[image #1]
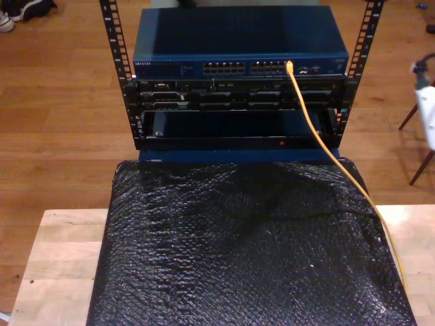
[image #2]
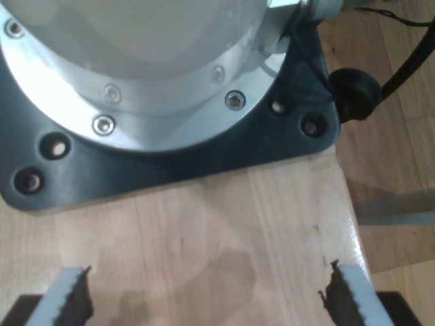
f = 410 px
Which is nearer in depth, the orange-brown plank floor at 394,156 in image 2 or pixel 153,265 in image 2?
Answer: pixel 153,265 in image 2
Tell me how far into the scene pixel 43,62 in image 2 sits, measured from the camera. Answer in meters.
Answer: 0.165 m
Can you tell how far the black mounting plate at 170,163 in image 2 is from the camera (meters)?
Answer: 0.176 m
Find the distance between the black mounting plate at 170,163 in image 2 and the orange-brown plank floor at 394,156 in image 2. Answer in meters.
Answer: 1.006 m
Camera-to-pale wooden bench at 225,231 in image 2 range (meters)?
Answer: 0.180 m
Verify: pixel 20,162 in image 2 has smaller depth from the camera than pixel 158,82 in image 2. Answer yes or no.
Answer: no
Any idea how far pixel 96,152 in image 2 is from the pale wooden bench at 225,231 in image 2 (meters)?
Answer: 0.064 m
